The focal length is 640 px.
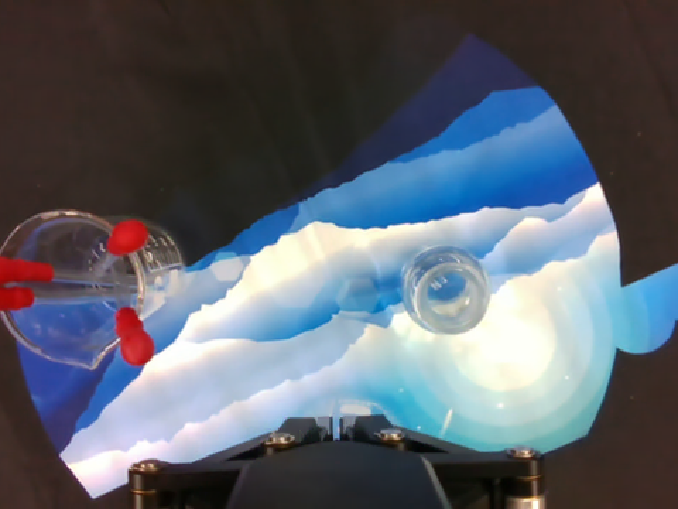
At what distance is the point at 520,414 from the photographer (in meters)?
0.384

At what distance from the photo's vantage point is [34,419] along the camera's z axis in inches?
15.66

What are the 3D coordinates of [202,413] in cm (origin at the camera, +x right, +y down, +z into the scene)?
(-8.4, 9.8, 39.3)

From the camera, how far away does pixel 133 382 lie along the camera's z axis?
1.293 ft

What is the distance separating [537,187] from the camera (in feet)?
1.227

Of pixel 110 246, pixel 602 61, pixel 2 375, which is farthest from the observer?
pixel 2 375

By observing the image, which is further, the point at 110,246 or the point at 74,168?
the point at 74,168

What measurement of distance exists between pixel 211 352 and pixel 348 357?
0.084 metres

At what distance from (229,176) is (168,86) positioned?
6.3 cm

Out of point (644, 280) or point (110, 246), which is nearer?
point (110, 246)

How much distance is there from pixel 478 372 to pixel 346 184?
13.8 centimetres

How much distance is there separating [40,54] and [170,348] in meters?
0.191

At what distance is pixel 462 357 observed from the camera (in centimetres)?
38.3

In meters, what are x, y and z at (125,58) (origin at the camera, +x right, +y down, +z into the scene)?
(-0.126, -0.115, 0.379)

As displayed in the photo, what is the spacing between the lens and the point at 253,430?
39.2 centimetres

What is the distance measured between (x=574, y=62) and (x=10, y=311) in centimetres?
32.7

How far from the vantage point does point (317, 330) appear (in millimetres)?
386

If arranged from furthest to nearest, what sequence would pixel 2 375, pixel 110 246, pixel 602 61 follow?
pixel 2 375 > pixel 602 61 > pixel 110 246

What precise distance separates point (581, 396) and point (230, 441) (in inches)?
8.44

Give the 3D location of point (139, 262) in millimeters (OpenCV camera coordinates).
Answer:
(-95, 4, 303)

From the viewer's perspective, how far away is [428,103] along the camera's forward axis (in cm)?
37.4

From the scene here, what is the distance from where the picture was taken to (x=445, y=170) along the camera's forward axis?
376mm
